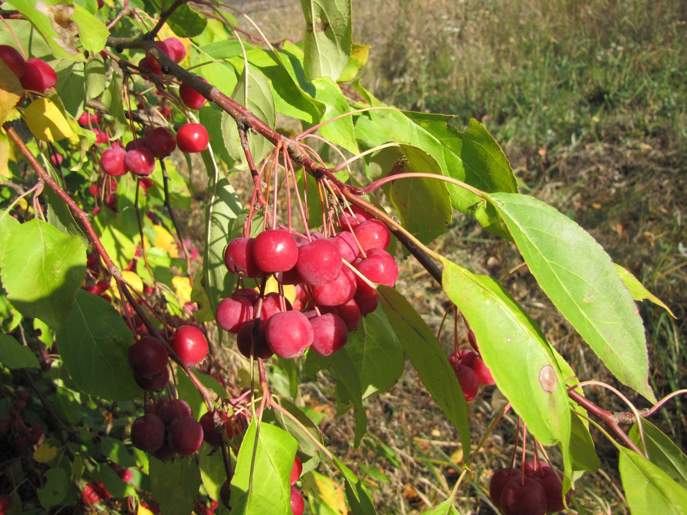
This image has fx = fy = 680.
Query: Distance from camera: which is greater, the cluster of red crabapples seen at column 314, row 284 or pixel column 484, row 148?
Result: pixel column 484, row 148
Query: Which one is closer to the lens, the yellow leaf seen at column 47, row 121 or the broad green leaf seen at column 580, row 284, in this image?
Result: broad green leaf
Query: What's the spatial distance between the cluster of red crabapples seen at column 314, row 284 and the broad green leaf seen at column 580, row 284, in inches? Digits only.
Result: 3.7
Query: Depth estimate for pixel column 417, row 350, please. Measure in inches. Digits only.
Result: 10.0
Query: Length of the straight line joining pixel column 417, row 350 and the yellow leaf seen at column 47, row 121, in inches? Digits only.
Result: 7.4
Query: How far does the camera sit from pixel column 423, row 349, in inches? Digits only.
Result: 9.9
